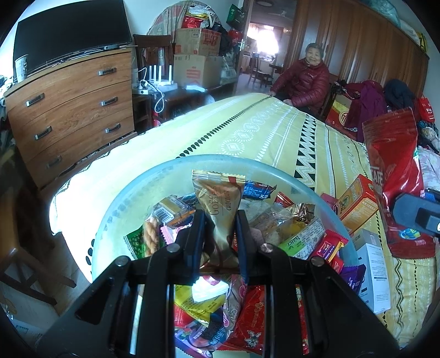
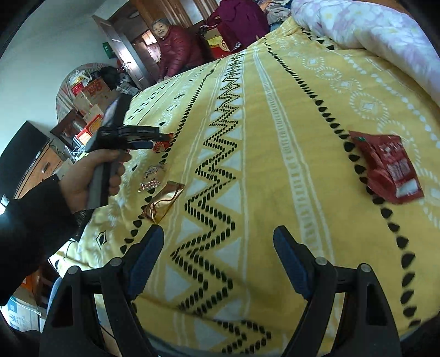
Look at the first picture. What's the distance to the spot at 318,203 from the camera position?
25.6 centimeters.

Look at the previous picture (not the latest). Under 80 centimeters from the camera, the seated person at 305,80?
No.

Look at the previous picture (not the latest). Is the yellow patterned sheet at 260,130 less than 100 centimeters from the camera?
Yes.

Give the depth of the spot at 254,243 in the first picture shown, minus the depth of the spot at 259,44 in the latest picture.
-80.5 centimeters.

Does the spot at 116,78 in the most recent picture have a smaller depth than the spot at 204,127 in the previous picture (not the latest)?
No.

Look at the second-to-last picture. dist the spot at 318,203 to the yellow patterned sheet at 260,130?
46.5 centimeters.

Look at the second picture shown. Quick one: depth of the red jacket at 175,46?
114.3 centimeters.

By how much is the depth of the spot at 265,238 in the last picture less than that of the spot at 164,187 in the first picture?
6.6 centimeters.

